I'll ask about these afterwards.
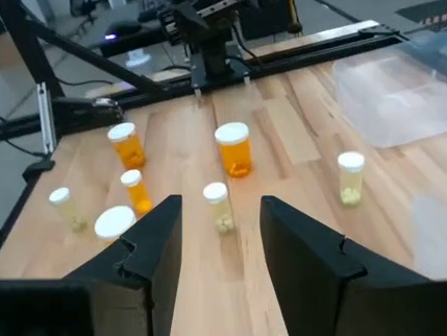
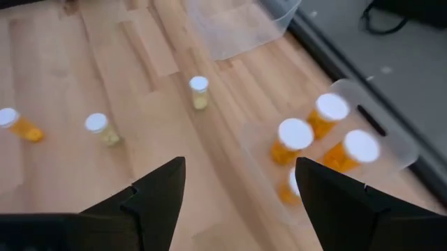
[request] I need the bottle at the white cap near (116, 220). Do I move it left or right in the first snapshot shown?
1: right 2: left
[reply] 2
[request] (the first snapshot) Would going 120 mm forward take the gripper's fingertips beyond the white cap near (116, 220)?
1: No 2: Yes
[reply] 1
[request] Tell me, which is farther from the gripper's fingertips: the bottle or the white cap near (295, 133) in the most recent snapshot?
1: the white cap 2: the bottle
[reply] 2
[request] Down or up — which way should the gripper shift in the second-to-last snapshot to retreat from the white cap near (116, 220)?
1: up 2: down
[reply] 1
